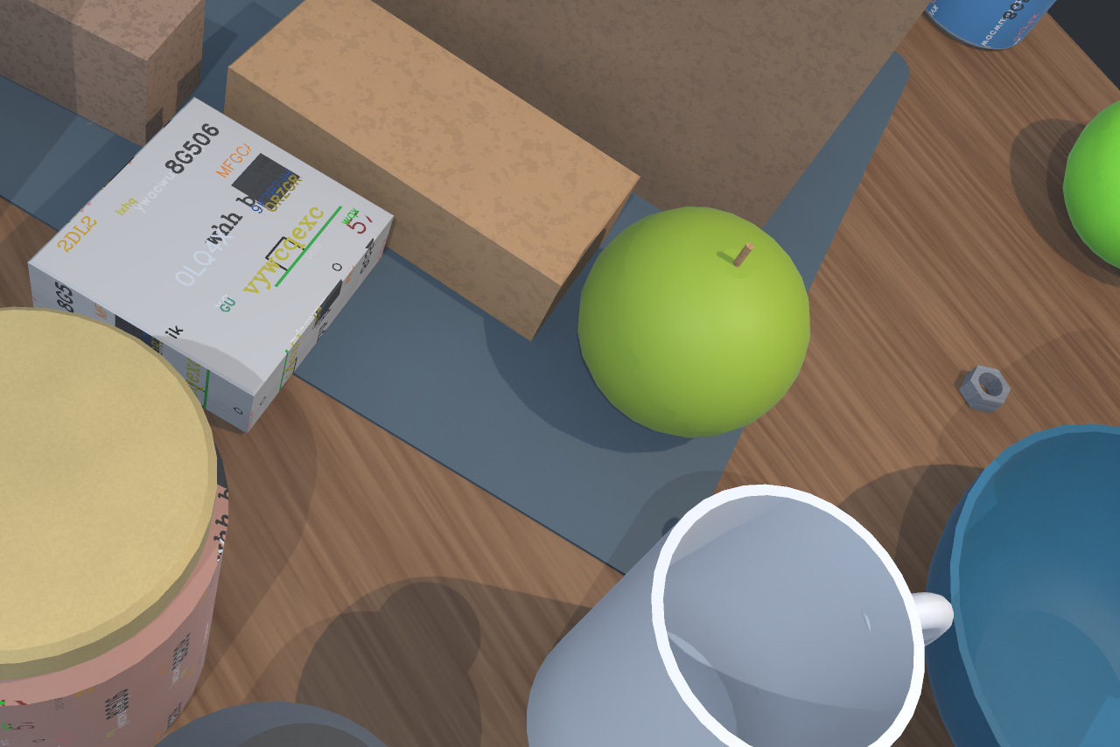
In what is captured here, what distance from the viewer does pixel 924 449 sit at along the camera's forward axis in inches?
18.57

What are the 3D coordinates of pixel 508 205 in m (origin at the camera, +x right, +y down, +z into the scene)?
(-0.018, -0.058, 0.417)

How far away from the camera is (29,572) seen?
0.238m

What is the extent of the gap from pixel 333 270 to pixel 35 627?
18.6cm

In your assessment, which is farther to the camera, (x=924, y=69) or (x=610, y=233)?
(x=924, y=69)

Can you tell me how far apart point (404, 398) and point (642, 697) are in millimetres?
159

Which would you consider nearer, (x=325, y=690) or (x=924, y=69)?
(x=325, y=690)

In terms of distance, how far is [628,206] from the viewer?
485 millimetres

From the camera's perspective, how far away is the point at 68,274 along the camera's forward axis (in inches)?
14.55

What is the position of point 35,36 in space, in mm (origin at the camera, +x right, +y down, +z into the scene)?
(-175, -112, 405)

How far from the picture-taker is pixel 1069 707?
42.9 cm

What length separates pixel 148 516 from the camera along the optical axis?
0.250 m

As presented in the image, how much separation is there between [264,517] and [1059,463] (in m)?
0.273

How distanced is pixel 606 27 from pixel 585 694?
0.783 ft

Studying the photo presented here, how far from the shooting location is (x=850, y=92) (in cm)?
40.8

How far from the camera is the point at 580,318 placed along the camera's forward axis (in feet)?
1.349

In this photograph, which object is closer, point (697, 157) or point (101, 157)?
point (101, 157)
